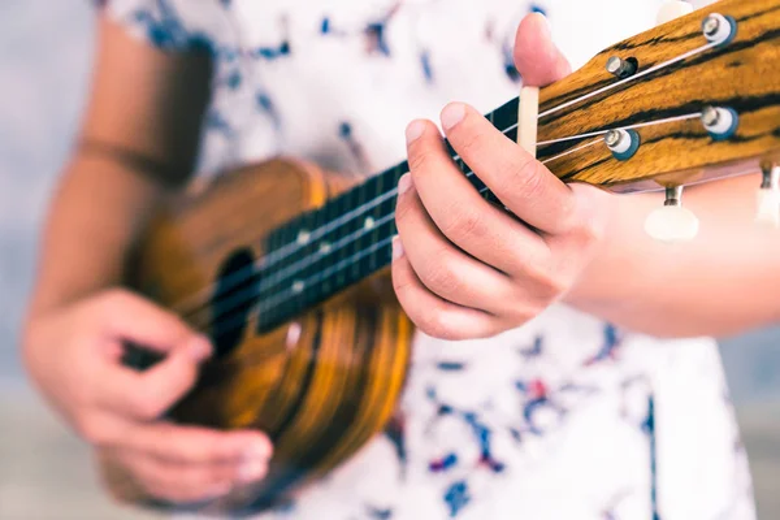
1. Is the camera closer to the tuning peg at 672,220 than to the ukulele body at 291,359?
yes
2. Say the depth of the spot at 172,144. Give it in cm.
approximately 106.5 cm
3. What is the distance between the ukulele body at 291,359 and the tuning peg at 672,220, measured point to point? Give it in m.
approximately 0.300 m
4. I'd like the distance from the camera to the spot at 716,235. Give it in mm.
approximately 654 mm
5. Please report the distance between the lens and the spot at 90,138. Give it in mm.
approximately 1075 mm
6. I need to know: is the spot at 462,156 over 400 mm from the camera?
yes
